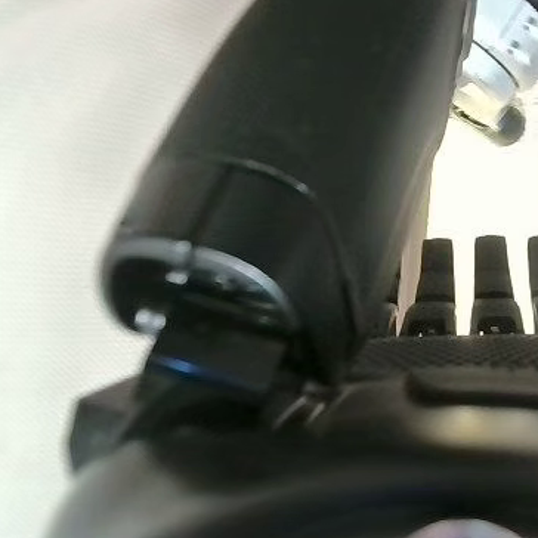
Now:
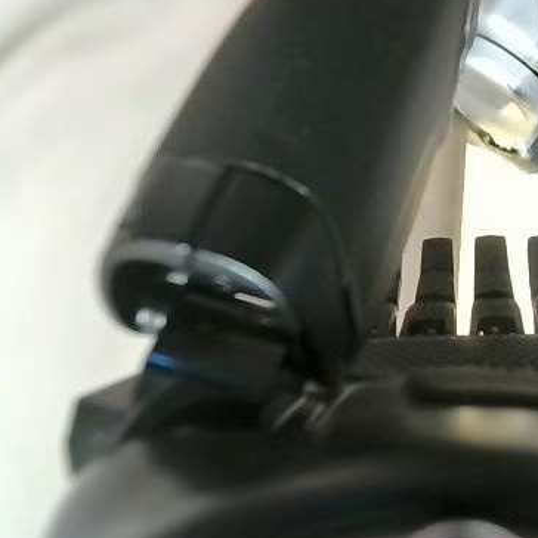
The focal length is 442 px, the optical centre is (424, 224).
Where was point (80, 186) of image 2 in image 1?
[51, 133]
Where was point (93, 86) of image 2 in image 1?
[65, 34]
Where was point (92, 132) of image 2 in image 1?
[63, 79]
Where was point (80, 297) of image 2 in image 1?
[52, 242]
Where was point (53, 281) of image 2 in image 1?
[25, 225]
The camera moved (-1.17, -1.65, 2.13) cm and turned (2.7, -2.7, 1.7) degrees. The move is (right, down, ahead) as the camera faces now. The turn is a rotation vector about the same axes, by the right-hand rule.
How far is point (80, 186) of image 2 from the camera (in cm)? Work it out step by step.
In image 1: (51, 133)
Lens distortion: small
Corrected for the turn = (51, 133) rotated by (-2.7, 2.7, -1.7) degrees = (86, 168)
Disparity in y = 168 - 186 = -18 px
Pixels from centre = 168 - 224 = -56 px
Depth = (focal length * move down - pixels from centre * move ahead) / disparity = (442 * (-1.65) - (-56) * 2.13) / (-18) = (-729.3 - (-119.28)) / (-18) = -610.02 / (-18) = 33.9 cm
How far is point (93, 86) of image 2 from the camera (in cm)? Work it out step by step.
In image 1: (65, 34)
Lens distortion: small
Corrected for the turn = (65, 34) rotated by (-2.7, 2.7, -1.7) degrees = (99, 74)
Disparity in y = 74 - 86 = -12 px
Pixels from centre = 74 - 224 = -150 px
Depth = (focal length * move down - pixels from centre * move ahead) / disparity = (442 * (-1.65) - (-150) * 2.13) / (-12) = (-729.3 - (-319.5)) / (-12) = -409.8 / (-12) = 34.1 cm
